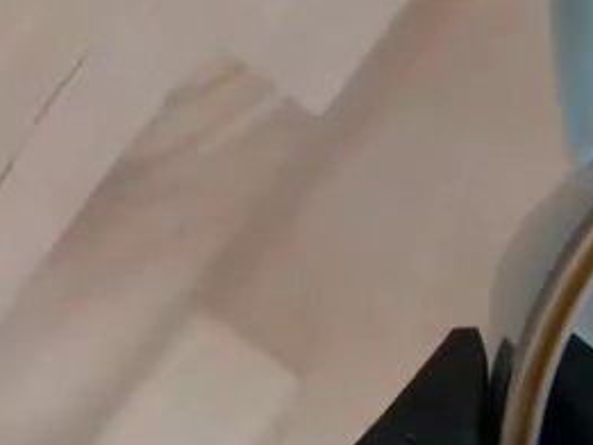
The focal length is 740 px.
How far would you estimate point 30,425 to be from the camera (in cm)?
26.2

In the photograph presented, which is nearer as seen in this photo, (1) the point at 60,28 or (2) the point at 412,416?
(2) the point at 412,416

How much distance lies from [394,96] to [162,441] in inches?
5.72

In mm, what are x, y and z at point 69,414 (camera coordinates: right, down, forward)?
(-73, 64, 262)

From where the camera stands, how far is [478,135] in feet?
0.884

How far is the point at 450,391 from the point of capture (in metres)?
0.080

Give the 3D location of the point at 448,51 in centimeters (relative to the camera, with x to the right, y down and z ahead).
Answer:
(5.8, -6.4, 27.1)

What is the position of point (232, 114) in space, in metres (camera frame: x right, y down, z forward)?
(-0.021, -0.038, 0.268)

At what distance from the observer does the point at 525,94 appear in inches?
10.65

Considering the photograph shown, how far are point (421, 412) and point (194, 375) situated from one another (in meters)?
0.197

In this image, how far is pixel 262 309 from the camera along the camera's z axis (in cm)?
26.5

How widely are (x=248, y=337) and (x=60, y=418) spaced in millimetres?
66

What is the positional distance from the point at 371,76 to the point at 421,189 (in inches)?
1.79

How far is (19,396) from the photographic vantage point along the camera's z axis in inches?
10.32

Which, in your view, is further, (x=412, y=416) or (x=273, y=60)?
(x=273, y=60)

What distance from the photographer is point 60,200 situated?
26.5 cm

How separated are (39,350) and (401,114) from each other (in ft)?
0.481

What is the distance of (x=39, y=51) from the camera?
0.267 metres

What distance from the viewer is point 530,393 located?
0.079 meters

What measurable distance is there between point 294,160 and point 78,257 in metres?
0.079
